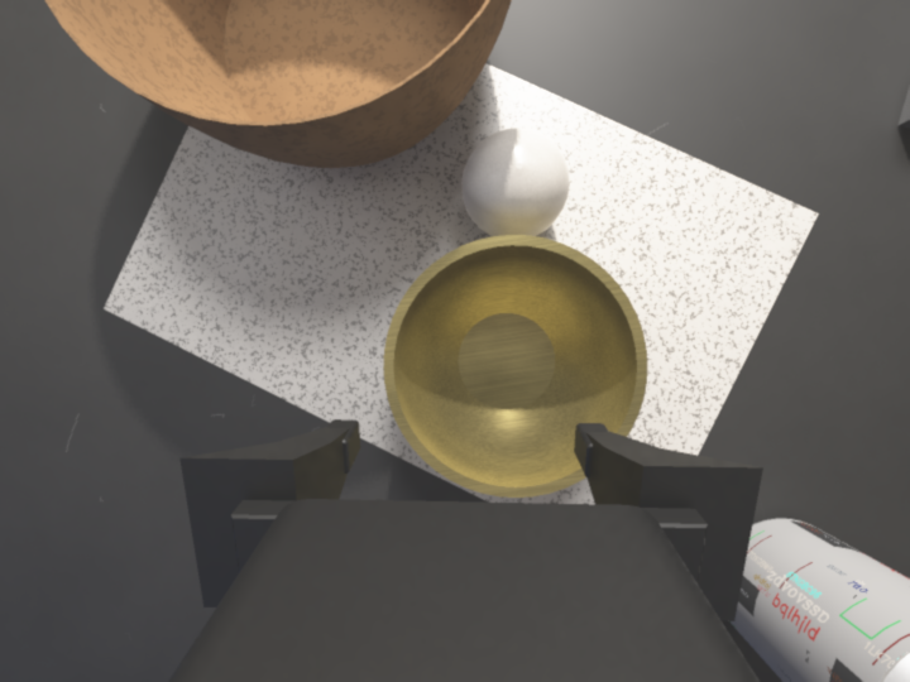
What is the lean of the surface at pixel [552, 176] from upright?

52 deg.

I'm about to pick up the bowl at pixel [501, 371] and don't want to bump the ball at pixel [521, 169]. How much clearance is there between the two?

8 mm.

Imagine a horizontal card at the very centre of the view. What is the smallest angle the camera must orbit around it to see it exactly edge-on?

87 deg.

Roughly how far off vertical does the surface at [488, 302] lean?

47 deg.

